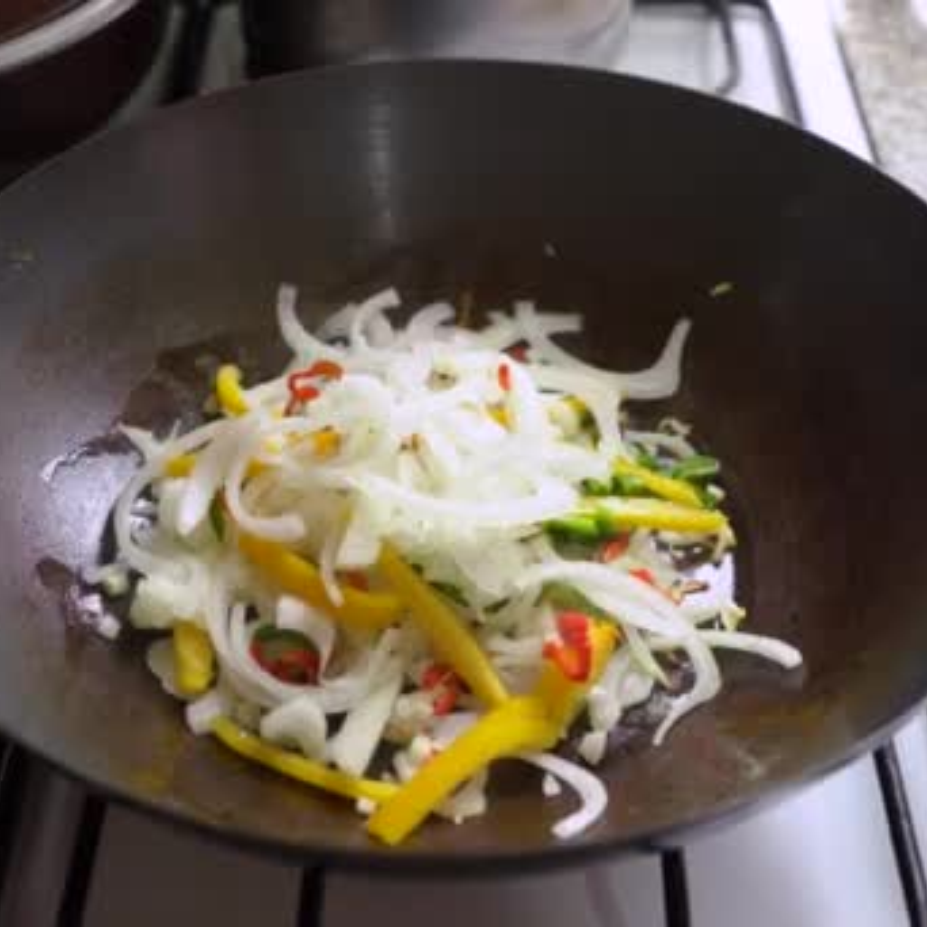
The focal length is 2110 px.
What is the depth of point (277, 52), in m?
0.70
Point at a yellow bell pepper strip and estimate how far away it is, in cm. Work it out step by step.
Location: (302, 765)
Edges: (212, 730), (391, 798)
Span in the image = √((391 - 212)² + (798 - 730)²) = 191 px
True span ≈ 4.6 cm
Depth = focal length × true span / span in the image = 2110 × 4.6 / 191 = 50.8 cm
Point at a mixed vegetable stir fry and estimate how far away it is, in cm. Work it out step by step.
Location: (426, 559)
Edges: (107, 565), (800, 657)
Span in the image = √((800 - 107)² + (657 - 565)²) = 699 px
True span ≈ 18.2 cm
Depth = focal length × true span / span in the image = 2110 × 18.2 / 699 = 54.9 cm
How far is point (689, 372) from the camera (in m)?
0.62
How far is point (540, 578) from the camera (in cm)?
54.5
